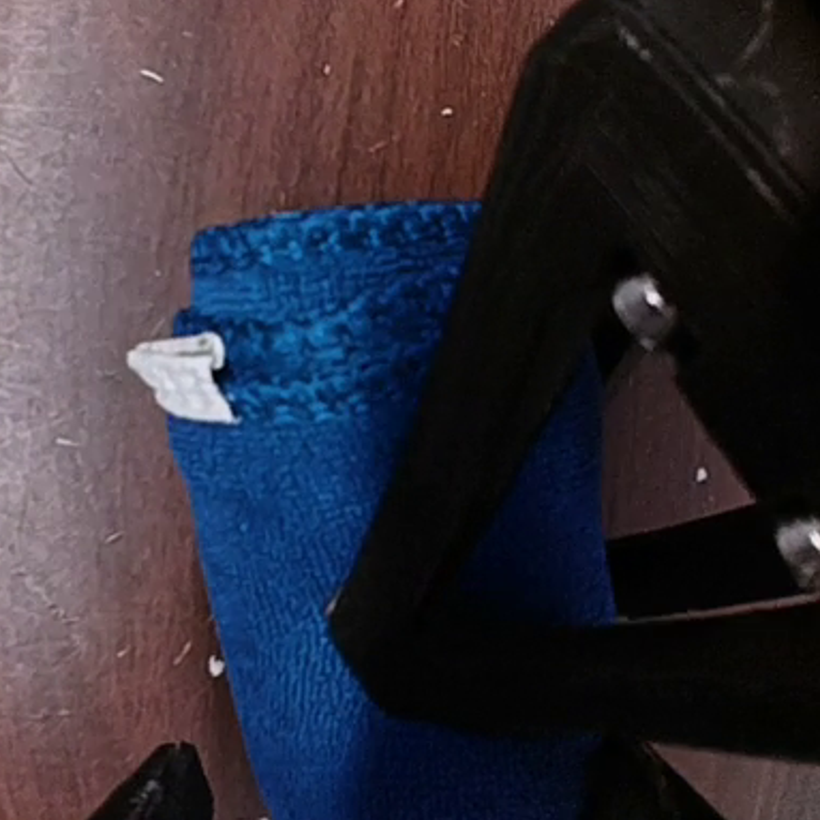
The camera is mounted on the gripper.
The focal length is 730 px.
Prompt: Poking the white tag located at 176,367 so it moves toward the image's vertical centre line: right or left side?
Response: Left.

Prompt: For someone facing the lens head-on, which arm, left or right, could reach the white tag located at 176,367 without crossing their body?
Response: Right.

